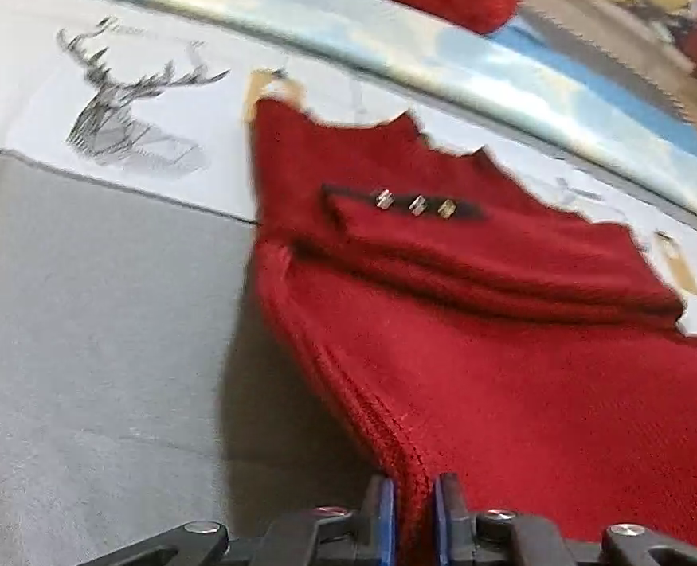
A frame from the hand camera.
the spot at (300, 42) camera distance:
692 millimetres
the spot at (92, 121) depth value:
456 millimetres
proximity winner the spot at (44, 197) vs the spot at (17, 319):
the spot at (17, 319)
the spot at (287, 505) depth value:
316 millimetres
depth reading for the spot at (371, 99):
677 millimetres
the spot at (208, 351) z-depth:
366 millimetres
